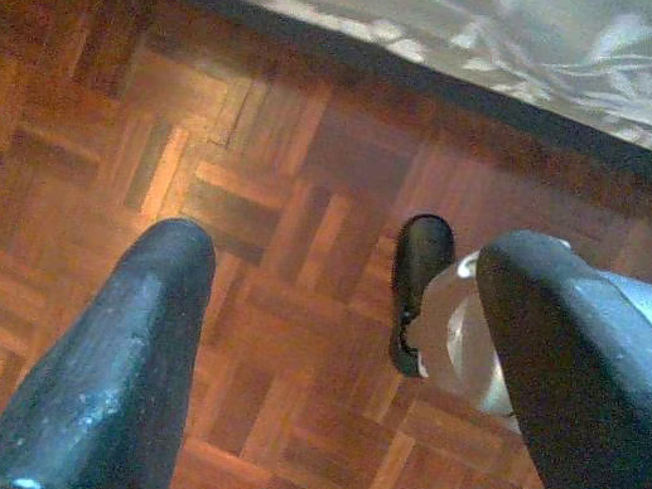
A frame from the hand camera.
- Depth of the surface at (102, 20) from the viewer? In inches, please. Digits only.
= 27.0
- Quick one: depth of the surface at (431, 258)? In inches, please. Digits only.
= 24.6
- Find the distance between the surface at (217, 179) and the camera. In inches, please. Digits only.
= 27.3
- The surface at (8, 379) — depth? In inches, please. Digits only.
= 30.1
